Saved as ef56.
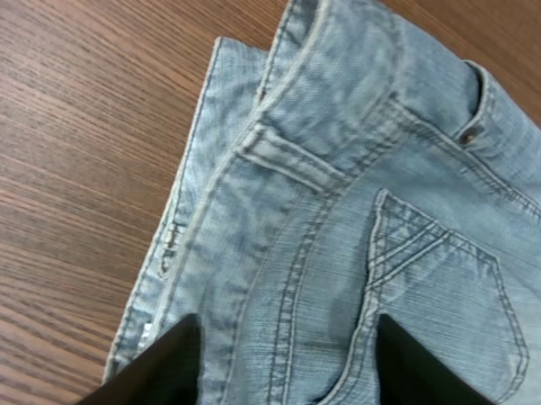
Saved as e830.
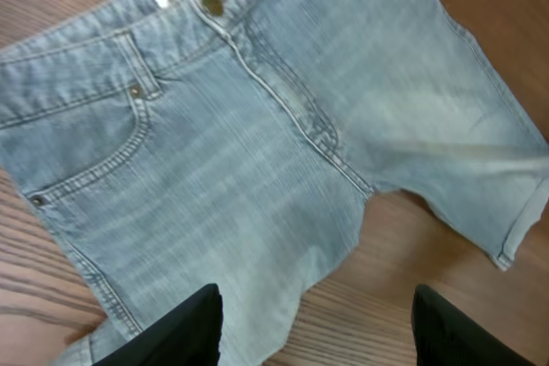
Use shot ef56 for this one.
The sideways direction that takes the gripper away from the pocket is left.
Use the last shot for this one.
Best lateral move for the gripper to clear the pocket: right.
